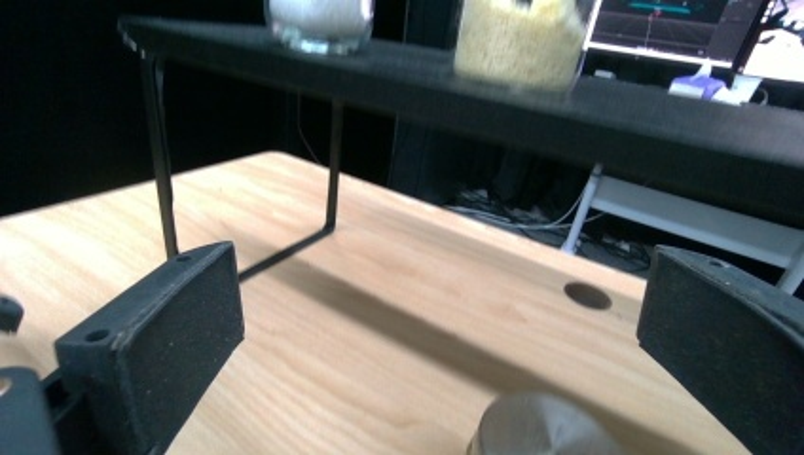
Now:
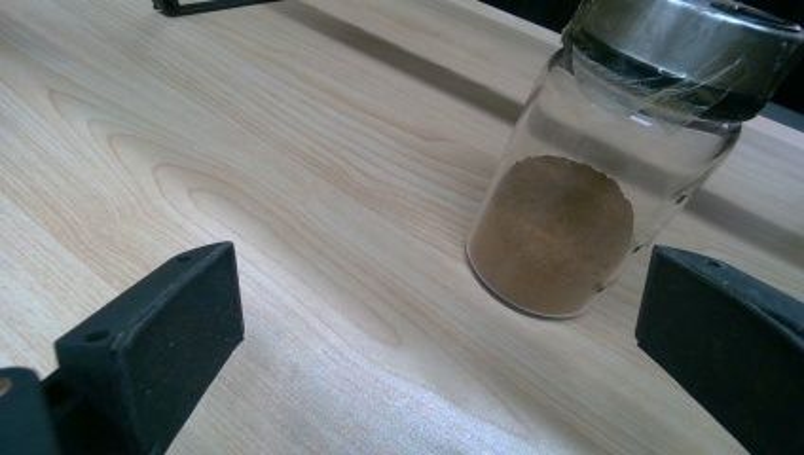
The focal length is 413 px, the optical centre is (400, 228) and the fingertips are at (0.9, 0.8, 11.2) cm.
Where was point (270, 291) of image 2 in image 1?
out of view
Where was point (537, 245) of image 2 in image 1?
out of view
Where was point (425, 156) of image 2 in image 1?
[397, 450]
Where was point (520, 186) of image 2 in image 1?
out of view
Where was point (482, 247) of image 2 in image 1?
out of view
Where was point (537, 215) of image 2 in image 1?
out of view
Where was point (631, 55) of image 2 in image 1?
out of view
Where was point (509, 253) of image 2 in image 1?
out of view
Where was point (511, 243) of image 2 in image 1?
out of view
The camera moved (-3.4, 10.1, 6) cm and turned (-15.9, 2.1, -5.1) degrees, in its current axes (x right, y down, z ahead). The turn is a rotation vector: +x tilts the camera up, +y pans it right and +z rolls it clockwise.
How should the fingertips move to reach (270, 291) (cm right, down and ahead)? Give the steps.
In image 1: out of view, so can't triangulate
Estimated depth ≈ 13.9 cm
Right of the camera = (x - centre x) * depth / focal length = (270 - 400) * 13.9 / 413 = -4.4 cm
Down from the camera = (y - centre y) * depth / focal length = (291 - 228) * 13.9 / 413 = 2.1 cm
From the fingertips = (right, down, depth) - fingertips = (-4.4, 2.1, 13.9) - (0.9, 0.8, 11.2) = (-5.3, 1.3, 2.7) cm
Between the fingers? no
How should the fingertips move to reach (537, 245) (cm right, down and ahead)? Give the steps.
In image 1: out of view, so can't triangulate
Estimated depth ≈ 13.9 cm
Right of the camera = (x - centre x) * depth / focal length = (537 - 400) * 13.9 / 413 = 4.6 cm
Down from the camera = (y - centre y) * depth / focal length = (245 - 228) * 13.9 / 413 = 0.6 cm
From the fingertips = (right, down, depth) - fingertips = (4.6, 0.6, 13.9) - (0.9, 0.8, 11.2) = (3.7, -0.2, 2.7) cm
Between the fingers? no
